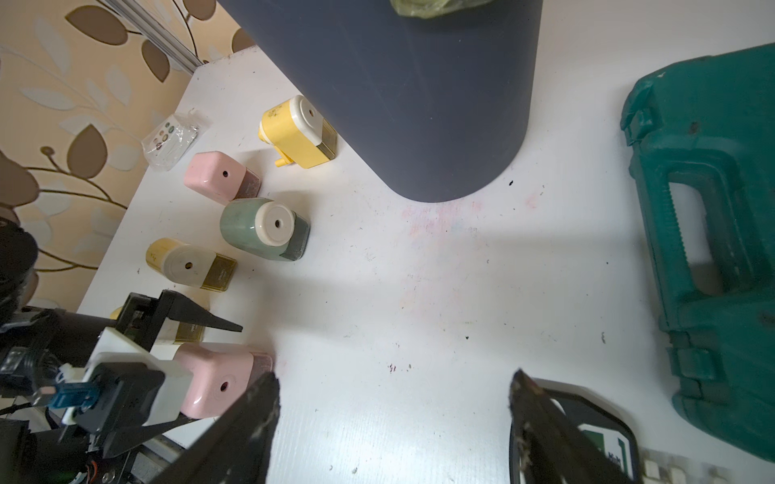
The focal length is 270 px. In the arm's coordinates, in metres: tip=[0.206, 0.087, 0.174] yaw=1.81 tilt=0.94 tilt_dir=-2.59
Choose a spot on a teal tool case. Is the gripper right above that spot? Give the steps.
Teal tool case: at (698, 113)
Spot straight below the gripper: (469, 376)
Error right in the image ≈ 0.180 m
Error up in the image ≈ 0.160 m
Image right, in the arm's axes = (cos(yaw), sin(yaw)) = (cos(1.81), sin(1.81)) = (-0.237, 0.972)
Image up, in the arm's axes = (-sin(yaw), cos(yaw)) = (-0.972, -0.237)
Move = error right × image right + error up × image up = 0.180 × (-0.237, 0.972) + 0.160 × (-0.972, -0.237) = (-0.198, 0.137) m
Goal = tip + move = (0.206, 0.087) + (-0.198, 0.137) = (0.008, 0.224) m
Length of the move = √((-0.198)² + 0.137²) = 0.241 m
Lined up (within 0.02 m)? 0.241 ≥ 0.02, so no
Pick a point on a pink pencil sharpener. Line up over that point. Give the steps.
Pink pencil sharpener: at (219, 177)
Spot straight below the gripper: (469, 376)
Error right in the image ≈ -0.319 m
Error up in the image ≈ 0.236 m
Image right, in the arm's axes = (cos(yaw), sin(yaw)) = (cos(1.81), sin(1.81)) = (-0.237, 0.972)
Image up, in the arm's axes = (-sin(yaw), cos(yaw)) = (-0.972, -0.237)
Move = error right × image right + error up × image up = -0.319 × (-0.237, 0.972) + 0.236 × (-0.972, -0.237) = (-0.154, -0.366) m
Goal = tip + move = (0.206, 0.087) + (-0.154, -0.366) = (0.052, -0.279) m
Length of the move = √((-0.154)² + (-0.366)²) = 0.397 m
Lined up to begin with (within 0.02 m)? 0.397 ≥ 0.02, so no
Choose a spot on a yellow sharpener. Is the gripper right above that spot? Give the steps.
Yellow sharpener: at (294, 128)
Spot straight below the gripper: (469, 376)
Error right in the image ≈ -0.179 m
Error up in the image ≈ 0.263 m
Image right, in the arm's axes = (cos(yaw), sin(yaw)) = (cos(1.81), sin(1.81)) = (-0.237, 0.972)
Image up, in the arm's axes = (-sin(yaw), cos(yaw)) = (-0.972, -0.237)
Move = error right × image right + error up × image up = -0.179 × (-0.237, 0.972) + 0.263 × (-0.972, -0.237) = (-0.213, -0.236) m
Goal = tip + move = (0.206, 0.087) + (-0.213, -0.236) = (-0.007, -0.149) m
Length of the move = √((-0.213)² + (-0.236)²) = 0.318 m
Lined up (within 0.02 m)? 0.318 ≥ 0.02, so no
